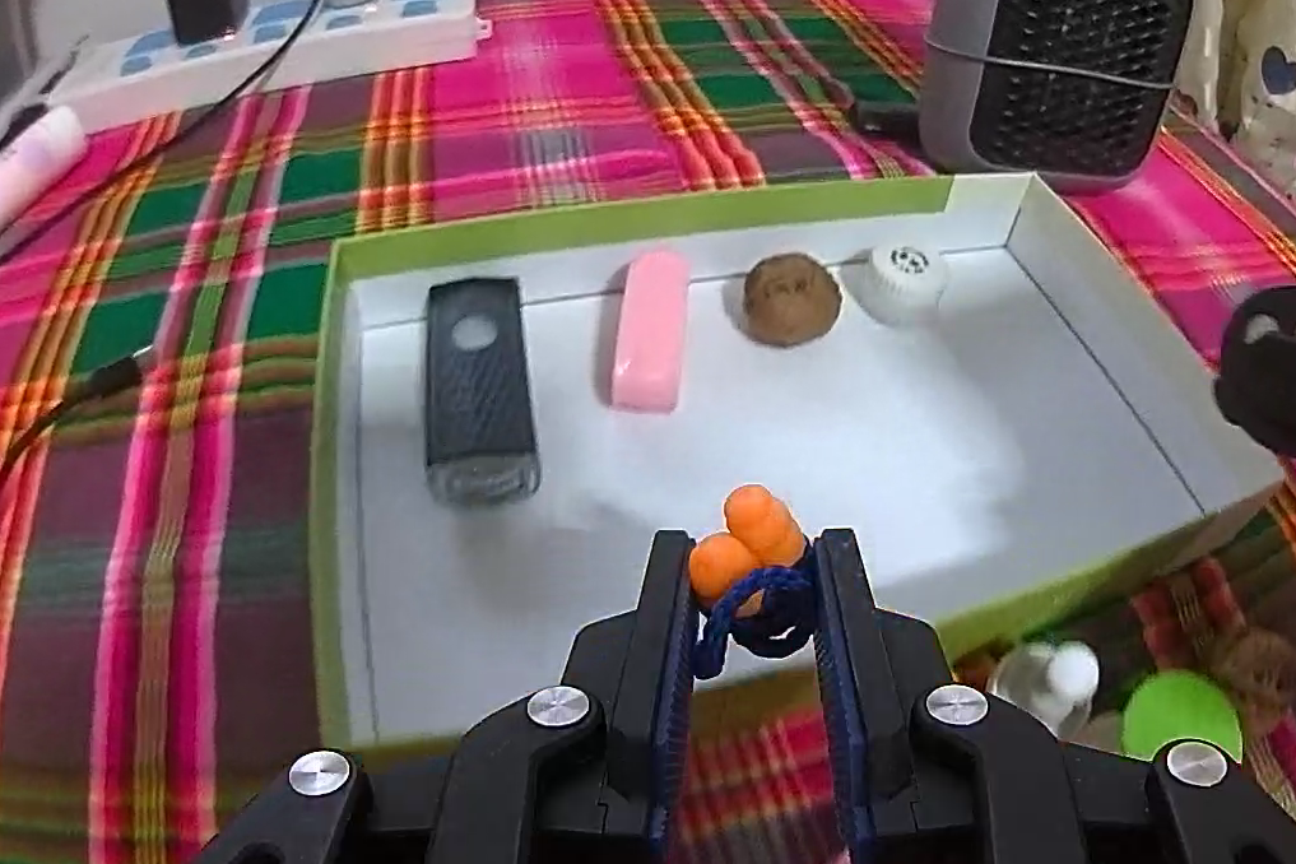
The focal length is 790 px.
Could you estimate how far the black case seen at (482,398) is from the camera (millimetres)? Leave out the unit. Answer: 183
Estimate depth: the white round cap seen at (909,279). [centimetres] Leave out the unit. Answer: 24.1
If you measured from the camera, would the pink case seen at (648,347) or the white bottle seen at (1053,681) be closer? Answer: white bottle
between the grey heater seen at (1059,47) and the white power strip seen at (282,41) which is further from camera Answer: white power strip
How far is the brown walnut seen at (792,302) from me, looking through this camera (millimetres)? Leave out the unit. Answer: 225
